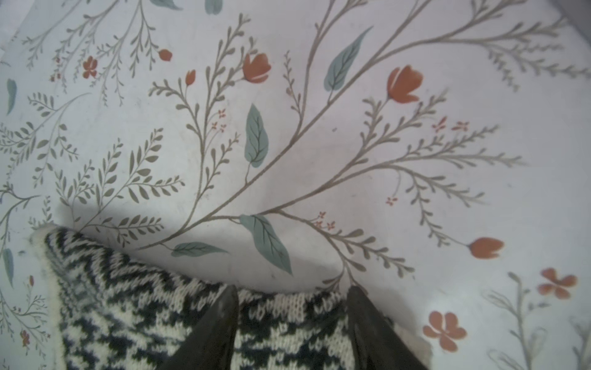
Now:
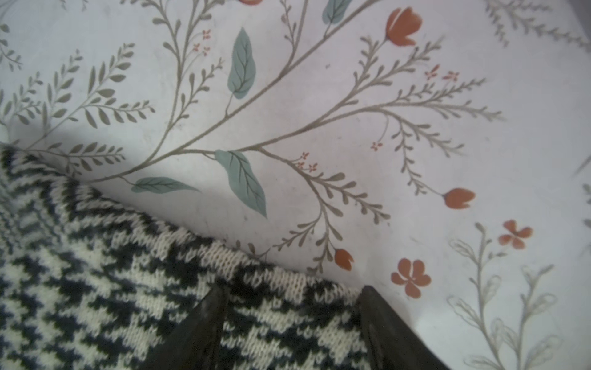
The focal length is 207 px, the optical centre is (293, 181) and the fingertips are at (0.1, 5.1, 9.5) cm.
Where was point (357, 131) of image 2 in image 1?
[371, 188]
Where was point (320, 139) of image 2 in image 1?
[335, 198]
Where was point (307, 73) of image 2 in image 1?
[316, 138]
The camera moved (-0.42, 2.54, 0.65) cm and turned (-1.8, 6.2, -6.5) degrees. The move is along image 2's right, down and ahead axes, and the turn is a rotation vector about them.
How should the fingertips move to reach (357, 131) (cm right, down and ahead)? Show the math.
Match in image 1: (371, 188)
Lens distortion: small
With the camera's turn undone = (371, 188) rotated by (1.8, -6.2, 6.5) degrees = (345, 189)
Shift in y = 189 - 131 = 58 px
Pixels from centre = 189 - 181 = 8 px
Depth = (focal length × move down - pixels from centre × move ahead) / shift = (207 × 2.54 - 8 × 0.65) / 58 = (525.78 - 5.2) / 58 = 520.58 / 58 = 9.0 cm
Right of the camera ≈ 2.8 cm
Down from the camera ≈ -2.0 cm
Offset = (right, down, depth) - fingertips = (2.8, -2.0, 9.0) - (0.1, 5.1, 9.5) = (2.7, -7.1, -0.5) cm
Is that point where the fingertips would close? no
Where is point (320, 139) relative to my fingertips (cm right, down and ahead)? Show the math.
Match in image 1: (335, 198)
Lens distortion: small, but non-square pixels can throw off triangulation
Depth ≈ 10.0 cm
Right of the camera = (x - centre x) × depth / focal length = (320 - 293) × 10.0 / 207 = 1.3 cm
Down from the camera = (y - centre y) × depth / focal length = (139 - 181) × 10.0 / 207 = -2.0 cm
Offset = (right, down, depth) - fingertips = (1.3, -2.0, 10.0) - (0.1, 5.1, 9.5) = (1.2, -7.1, 0.5) cm
Is that point where the fingertips would close? no
